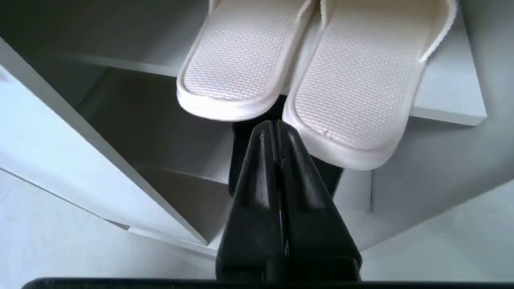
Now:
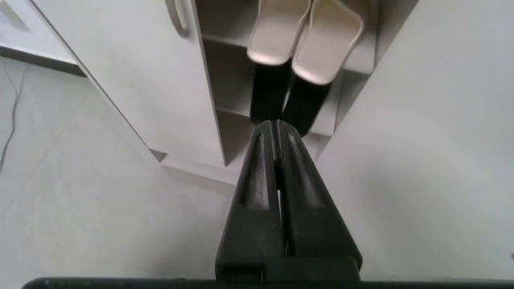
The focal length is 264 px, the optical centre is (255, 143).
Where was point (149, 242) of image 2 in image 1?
out of view
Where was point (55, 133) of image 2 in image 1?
[11, 183]
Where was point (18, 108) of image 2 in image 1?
out of view
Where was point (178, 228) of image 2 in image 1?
out of view
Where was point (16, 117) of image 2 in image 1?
out of view
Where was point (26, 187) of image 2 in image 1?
out of view
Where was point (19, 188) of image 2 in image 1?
out of view
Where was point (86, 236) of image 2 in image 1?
out of view
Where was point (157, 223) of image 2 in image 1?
out of view
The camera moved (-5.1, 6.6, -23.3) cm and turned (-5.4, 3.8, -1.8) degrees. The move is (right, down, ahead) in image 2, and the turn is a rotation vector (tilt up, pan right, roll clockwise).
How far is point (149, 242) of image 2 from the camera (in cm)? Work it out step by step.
Same point in image 1: out of view, so can't triangulate
Depth by eye ≈ 86.9 cm
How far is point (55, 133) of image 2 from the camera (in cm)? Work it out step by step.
Same point in image 1: (11, 183)
Lens distortion: small
With the camera's turn undone = (11, 183) rotated by (5.4, -3.8, 1.8) degrees = (-22, 151)
Disparity in x = -22 − 55 = -77 px
Pixels from centre = -22 − 255 = -277 px
Depth = (focal length × move right − pixels from centre × move ahead) / disparity = (264 × (-5.1) − (-277) × (-23.3)) / (-77) = (-1346.4 − 6454.1) / (-77) = -7800.5 / (-77) = 101.3 cm
